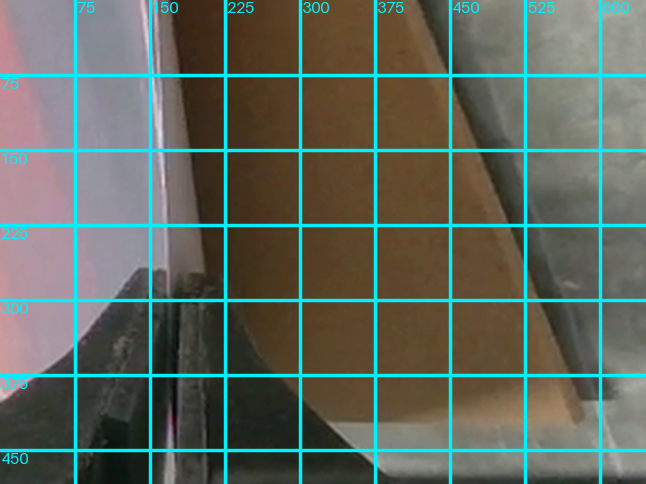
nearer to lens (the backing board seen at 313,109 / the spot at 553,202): The spot at 553,202
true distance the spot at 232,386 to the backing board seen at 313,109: 7.8 cm
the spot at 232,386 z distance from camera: 9.8 cm
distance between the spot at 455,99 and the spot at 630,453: 5.2 cm
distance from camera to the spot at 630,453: 14.7 cm
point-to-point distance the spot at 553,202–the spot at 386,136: 2.7 cm
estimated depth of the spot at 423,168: 15.1 cm
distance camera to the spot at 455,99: 14.3 cm
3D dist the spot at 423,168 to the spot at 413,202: 0.7 cm
